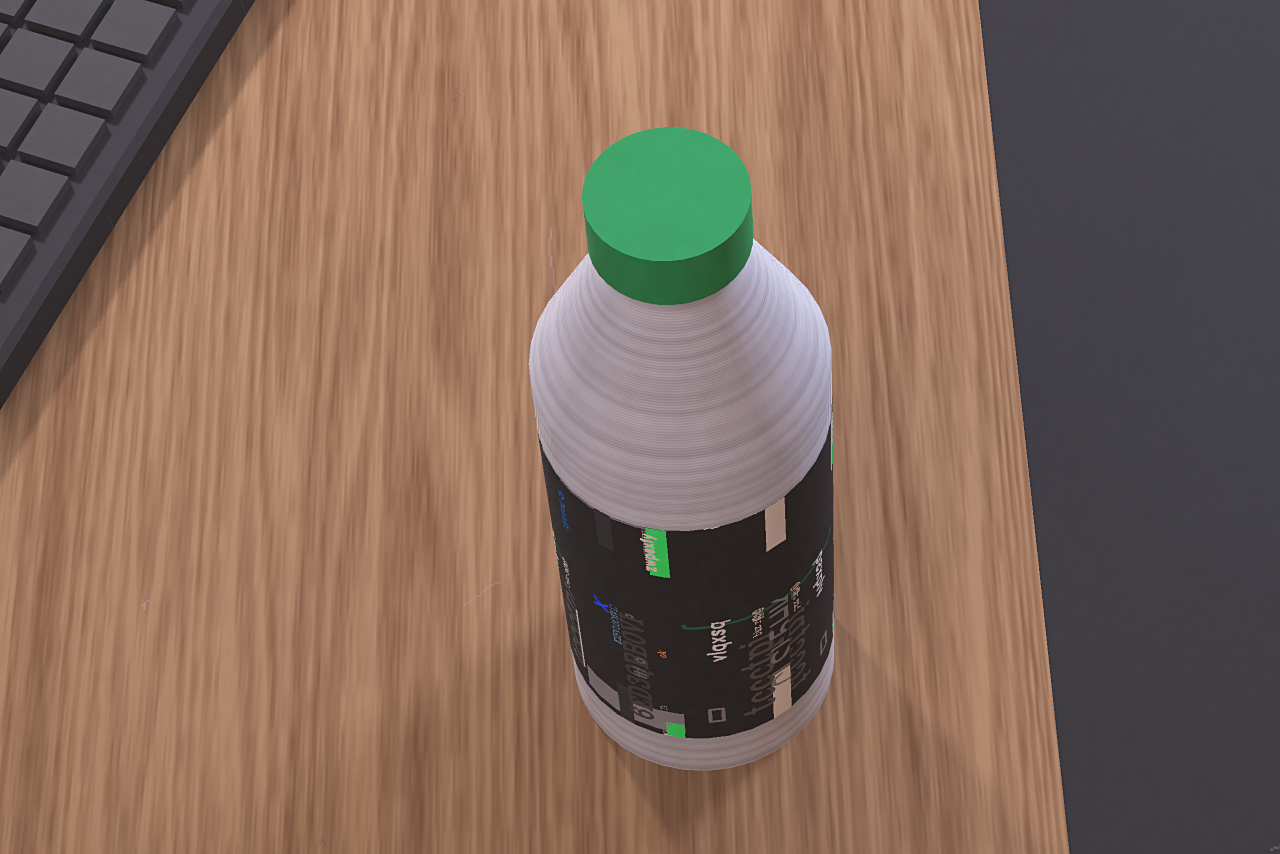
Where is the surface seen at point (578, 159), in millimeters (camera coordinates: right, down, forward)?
(-15, -66, 757)

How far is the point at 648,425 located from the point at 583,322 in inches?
0.88

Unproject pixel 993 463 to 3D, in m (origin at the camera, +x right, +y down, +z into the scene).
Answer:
(0.081, 0.008, 0.701)

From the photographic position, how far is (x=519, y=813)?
0.66m

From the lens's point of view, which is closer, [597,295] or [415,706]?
[597,295]

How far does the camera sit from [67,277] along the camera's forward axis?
2.412ft

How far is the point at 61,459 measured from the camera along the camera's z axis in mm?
716

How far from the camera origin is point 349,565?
0.69m

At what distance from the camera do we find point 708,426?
56.0 centimetres

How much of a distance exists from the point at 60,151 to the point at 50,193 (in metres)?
0.01

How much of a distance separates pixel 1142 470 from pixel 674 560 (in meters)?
0.15

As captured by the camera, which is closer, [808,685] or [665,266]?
[665,266]

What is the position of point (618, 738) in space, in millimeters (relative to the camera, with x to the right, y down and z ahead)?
(-5, 68, 664)

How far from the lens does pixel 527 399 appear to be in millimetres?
718

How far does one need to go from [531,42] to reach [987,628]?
20.4 centimetres

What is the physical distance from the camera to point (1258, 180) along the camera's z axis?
742mm

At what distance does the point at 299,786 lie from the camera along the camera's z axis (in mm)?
665

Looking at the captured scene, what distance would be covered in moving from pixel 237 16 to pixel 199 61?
0.02 meters

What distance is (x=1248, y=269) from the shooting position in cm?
72.7

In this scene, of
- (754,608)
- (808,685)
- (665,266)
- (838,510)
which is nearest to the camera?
(665,266)

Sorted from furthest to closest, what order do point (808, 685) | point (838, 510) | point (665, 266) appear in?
point (838, 510), point (808, 685), point (665, 266)

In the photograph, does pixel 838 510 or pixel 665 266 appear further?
pixel 838 510

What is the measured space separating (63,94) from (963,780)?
0.28 metres
